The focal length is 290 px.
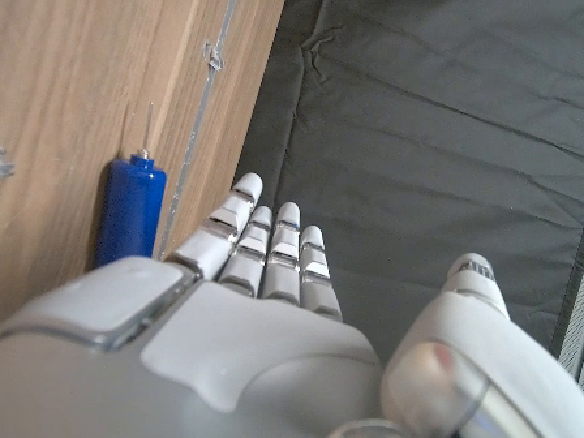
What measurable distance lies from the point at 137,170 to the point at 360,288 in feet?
1.693

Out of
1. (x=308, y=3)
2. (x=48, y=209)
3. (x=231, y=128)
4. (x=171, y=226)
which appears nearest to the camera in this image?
(x=48, y=209)

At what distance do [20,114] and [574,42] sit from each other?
980mm

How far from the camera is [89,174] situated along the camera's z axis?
19.5 cm

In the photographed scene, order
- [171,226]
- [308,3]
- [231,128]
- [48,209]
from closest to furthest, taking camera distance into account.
[48,209] → [171,226] → [231,128] → [308,3]

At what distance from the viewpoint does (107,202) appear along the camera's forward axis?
211mm

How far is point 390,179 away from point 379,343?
0.340 meters

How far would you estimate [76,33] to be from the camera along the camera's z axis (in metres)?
0.159

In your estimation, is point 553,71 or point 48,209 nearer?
point 48,209

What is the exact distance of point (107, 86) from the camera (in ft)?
0.624

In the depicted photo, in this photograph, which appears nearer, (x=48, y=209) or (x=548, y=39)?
(x=48, y=209)

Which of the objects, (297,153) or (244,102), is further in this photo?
(297,153)

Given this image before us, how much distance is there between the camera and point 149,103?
0.239 meters

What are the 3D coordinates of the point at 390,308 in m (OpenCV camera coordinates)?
(0.223, 0.186, 0.624)

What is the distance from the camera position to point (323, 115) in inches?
24.06

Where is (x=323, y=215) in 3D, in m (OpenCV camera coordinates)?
(0.072, -0.006, 0.616)

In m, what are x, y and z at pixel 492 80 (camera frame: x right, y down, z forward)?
(0.456, -0.290, 0.624)

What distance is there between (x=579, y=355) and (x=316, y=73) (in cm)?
149.4

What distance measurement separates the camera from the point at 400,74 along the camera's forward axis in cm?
61.6

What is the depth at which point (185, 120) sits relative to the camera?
0.309m

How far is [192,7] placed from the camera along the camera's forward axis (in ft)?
0.855

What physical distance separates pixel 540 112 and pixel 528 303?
417mm
